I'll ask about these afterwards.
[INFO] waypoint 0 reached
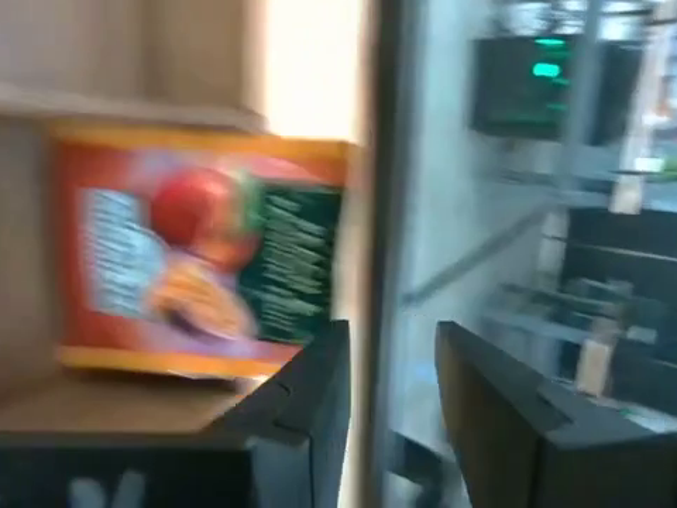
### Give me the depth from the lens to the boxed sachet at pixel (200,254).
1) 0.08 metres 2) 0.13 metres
2)

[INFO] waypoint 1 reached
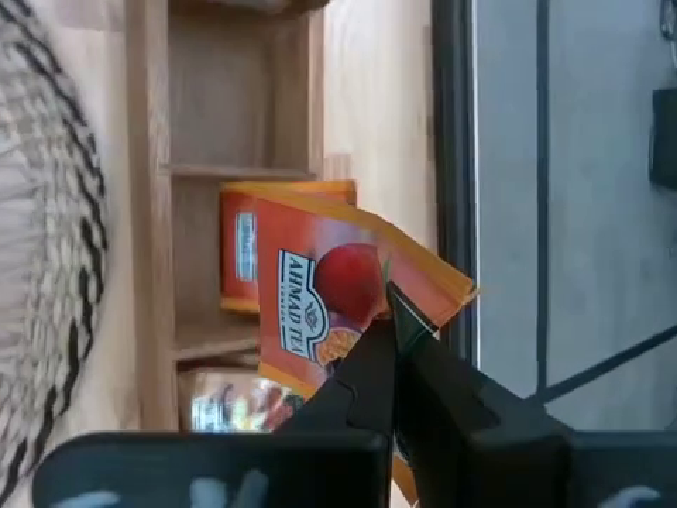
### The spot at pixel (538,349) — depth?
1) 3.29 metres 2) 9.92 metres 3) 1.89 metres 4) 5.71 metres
3)

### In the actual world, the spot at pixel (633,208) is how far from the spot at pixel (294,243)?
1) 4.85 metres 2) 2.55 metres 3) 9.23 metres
2)

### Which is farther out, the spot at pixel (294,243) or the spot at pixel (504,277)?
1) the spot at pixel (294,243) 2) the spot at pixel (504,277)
2)

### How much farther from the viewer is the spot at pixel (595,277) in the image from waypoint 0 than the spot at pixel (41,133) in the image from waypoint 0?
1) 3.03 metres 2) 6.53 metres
1)

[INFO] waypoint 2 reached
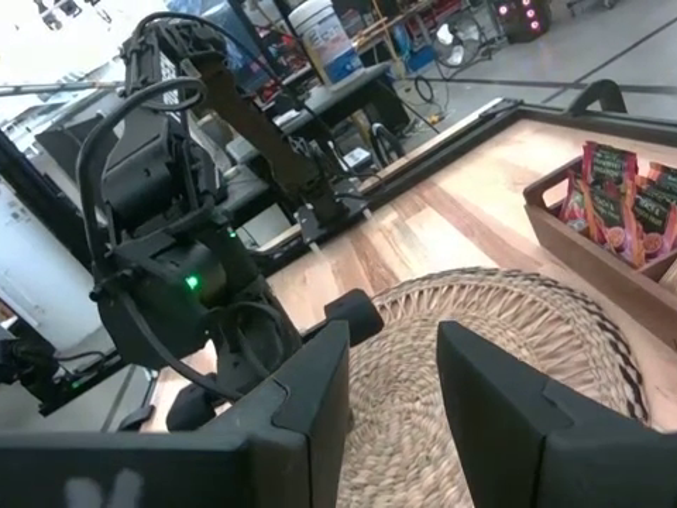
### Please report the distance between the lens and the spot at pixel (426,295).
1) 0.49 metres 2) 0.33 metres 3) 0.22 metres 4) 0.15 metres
1)

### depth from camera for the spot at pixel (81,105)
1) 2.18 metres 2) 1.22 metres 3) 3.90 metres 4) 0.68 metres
3)

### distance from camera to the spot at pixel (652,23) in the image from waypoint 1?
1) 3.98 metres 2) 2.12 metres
2)

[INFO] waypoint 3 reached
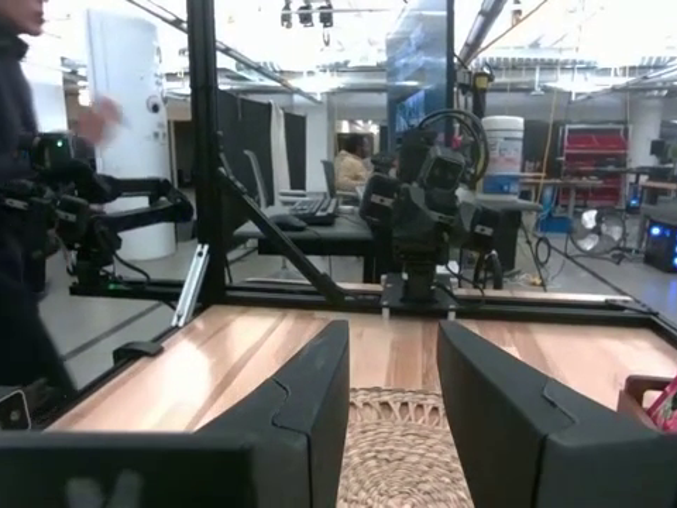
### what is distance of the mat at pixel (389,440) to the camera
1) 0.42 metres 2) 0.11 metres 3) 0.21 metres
1)

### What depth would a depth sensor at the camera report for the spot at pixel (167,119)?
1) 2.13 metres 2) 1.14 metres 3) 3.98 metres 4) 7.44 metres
3)

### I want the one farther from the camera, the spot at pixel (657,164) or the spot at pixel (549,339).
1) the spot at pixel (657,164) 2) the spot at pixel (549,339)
1)

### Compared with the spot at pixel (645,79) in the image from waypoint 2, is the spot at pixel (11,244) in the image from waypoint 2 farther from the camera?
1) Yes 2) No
1)

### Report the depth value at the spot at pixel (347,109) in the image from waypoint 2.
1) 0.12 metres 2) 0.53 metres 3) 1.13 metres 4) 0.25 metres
3)

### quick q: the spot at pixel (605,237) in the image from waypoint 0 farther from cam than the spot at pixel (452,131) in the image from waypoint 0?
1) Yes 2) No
1)

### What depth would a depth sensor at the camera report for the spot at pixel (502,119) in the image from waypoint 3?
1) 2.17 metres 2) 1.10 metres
2)

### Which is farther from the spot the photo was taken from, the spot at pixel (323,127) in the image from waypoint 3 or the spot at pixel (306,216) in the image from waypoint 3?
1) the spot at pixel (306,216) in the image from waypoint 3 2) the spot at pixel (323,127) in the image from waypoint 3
2)

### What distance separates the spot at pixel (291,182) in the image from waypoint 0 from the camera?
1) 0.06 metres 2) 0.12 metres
2)

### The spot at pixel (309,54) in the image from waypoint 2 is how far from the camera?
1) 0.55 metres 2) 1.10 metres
2)

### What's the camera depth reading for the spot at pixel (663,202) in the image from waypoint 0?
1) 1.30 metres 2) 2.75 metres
2)

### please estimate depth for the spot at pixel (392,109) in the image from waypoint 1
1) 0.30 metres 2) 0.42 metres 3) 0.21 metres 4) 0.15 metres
1)

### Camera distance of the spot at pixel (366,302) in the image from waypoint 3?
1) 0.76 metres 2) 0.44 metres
1)

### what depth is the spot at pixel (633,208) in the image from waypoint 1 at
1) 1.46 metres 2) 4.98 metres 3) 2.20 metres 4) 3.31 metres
3)

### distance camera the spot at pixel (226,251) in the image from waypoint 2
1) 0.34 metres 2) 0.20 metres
1)

